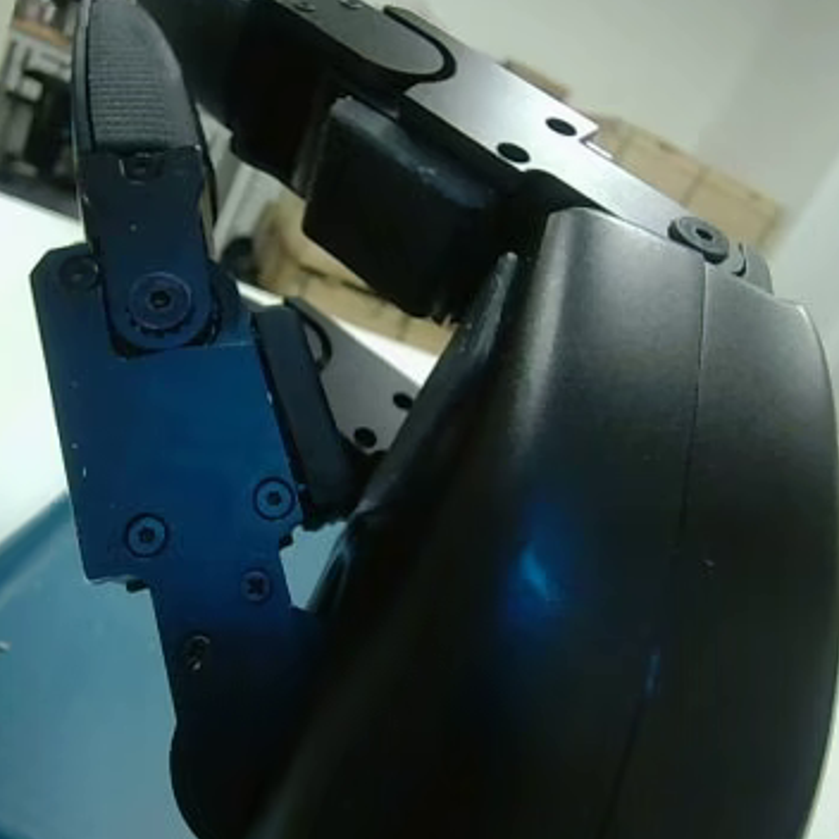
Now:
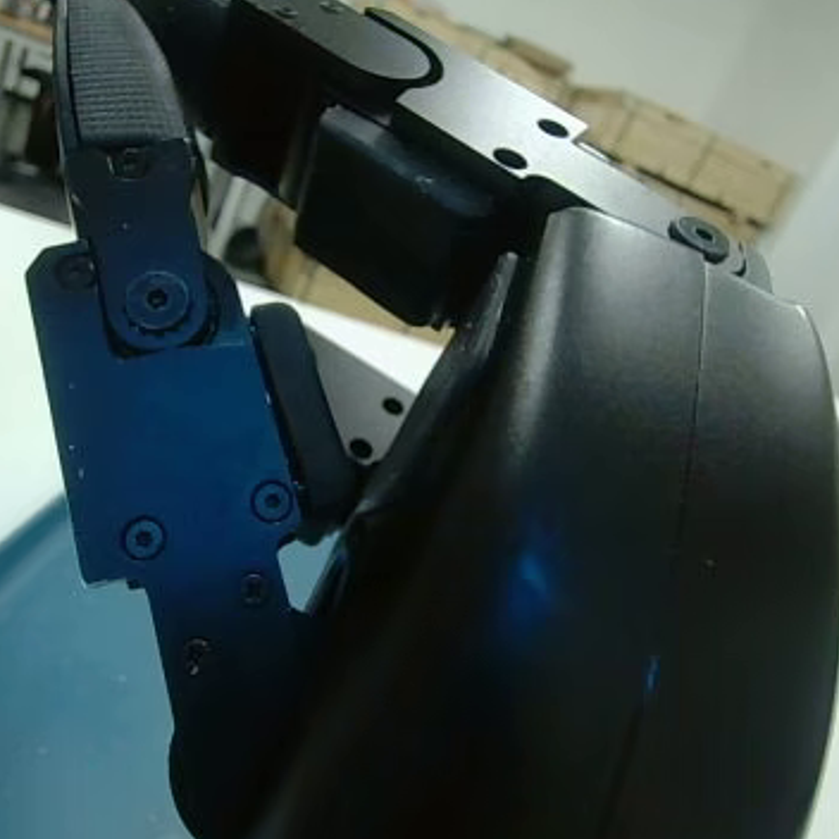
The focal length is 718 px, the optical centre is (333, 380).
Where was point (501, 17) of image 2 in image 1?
[503, 42]
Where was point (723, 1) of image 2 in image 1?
[720, 36]
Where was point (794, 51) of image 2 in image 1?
[788, 88]
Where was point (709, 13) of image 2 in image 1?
[706, 47]
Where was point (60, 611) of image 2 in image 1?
[89, 586]
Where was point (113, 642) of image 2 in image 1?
[139, 617]
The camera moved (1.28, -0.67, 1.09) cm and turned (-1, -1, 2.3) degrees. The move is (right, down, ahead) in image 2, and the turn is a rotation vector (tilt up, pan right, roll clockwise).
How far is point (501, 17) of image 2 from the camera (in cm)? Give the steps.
Match in image 1: (503, 42)
Lens distortion: small
Corrected for the turn = (503, 42) rotated by (1, 1, -2.3) degrees = (504, 18)
Parallax in x = 504 − 501 = 3 px, too small to triangulate
Depth ≈ 325.1 cm
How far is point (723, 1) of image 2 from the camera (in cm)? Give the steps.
Match in image 1: (720, 36)
Lens distortion: small
Corrected for the turn = (720, 36) rotated by (1, 1, -2.3) degrees = (725, 1)
Parallax in x = 725 − 723 = 2 px, too small to triangulate
Depth ≈ 330.0 cm
